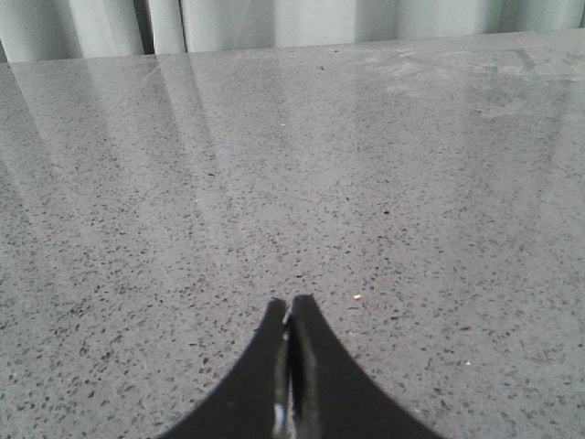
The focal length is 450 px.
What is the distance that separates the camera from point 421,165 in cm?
30.7

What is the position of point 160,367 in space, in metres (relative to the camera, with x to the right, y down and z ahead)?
(-0.052, 0.063, 0.181)

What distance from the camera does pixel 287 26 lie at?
617 mm

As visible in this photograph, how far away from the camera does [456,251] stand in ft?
0.750

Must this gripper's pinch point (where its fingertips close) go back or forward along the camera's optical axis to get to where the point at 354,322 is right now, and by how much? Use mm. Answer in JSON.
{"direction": "forward", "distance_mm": 78}

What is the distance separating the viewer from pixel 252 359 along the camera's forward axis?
83 millimetres

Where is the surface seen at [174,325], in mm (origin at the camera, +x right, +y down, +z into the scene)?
(-51, 51, 200)

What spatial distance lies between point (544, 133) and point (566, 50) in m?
0.248

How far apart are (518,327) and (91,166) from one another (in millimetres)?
297

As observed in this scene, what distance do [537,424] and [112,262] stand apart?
202 mm

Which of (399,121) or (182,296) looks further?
(399,121)

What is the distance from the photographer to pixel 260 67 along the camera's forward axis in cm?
54.3

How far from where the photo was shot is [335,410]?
0.219ft

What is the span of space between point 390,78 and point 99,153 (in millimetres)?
296

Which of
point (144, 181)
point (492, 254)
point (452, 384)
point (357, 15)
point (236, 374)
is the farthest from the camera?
point (357, 15)

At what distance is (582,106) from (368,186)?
22.1 cm

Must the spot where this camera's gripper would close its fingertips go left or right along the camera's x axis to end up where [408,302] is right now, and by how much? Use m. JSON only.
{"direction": "right", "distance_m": 0.050}

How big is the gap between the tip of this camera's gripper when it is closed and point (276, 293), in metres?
0.097

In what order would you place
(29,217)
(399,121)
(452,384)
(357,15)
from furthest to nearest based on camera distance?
(357,15) → (399,121) → (29,217) → (452,384)

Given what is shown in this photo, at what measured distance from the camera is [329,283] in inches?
8.48

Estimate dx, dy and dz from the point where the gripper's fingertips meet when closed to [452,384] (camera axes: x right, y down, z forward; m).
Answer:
(0.057, 0.032, 0.050)

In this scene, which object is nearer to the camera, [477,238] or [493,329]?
[493,329]

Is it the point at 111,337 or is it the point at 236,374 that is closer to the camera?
the point at 236,374

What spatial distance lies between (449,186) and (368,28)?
40.0 cm

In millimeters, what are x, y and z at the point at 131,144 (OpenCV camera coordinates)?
(-129, -52, 369)

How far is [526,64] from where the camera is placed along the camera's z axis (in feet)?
1.566

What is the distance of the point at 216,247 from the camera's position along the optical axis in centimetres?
24.5
